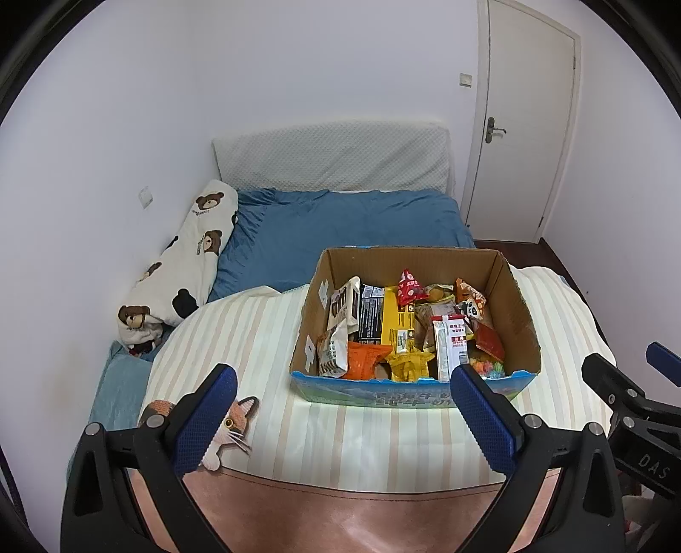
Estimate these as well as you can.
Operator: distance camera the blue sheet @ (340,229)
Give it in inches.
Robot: Maybe 48.4 inches.
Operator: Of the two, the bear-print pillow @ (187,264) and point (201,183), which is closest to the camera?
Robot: Should be the bear-print pillow @ (187,264).
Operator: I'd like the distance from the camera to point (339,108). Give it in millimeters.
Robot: Somewhere near 1253 millimeters.
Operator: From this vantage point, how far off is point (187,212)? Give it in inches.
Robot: Roughly 51.5 inches from the viewpoint.
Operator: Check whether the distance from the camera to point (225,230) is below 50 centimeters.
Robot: Nope
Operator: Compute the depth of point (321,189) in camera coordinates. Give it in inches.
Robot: It's about 60.5 inches away.
